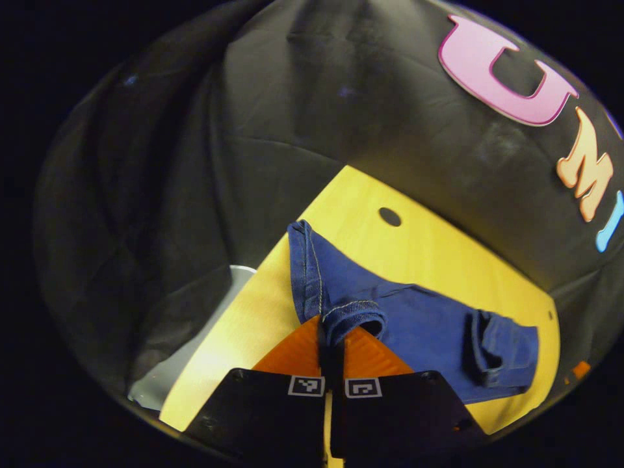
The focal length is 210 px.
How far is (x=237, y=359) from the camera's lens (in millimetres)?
163

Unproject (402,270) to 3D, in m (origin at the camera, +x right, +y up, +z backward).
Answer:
(0.144, -0.067, -0.307)

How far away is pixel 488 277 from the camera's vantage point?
0.335 metres

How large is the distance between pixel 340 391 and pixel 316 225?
0.291 meters

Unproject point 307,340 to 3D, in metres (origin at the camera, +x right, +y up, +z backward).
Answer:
(-0.005, -0.069, -0.106)

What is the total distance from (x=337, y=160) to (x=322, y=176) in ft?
0.213

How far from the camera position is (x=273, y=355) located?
0.290ft

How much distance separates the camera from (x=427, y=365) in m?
0.177

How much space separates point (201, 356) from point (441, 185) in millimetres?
546

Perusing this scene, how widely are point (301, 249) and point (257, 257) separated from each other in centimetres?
64.5

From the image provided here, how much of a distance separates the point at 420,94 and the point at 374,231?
1.087 ft

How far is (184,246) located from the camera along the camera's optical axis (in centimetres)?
54.1

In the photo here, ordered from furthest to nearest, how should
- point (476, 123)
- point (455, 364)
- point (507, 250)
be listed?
point (507, 250), point (476, 123), point (455, 364)

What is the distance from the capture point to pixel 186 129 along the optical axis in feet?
1.276

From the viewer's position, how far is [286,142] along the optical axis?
48.5cm

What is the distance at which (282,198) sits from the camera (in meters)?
0.617

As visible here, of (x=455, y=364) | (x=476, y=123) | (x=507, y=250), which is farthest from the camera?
(x=507, y=250)

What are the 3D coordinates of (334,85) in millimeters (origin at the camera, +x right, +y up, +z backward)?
(35, 365, -339)

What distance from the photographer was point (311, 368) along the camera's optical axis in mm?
77

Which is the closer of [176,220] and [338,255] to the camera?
[338,255]

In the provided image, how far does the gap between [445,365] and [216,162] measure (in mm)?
715
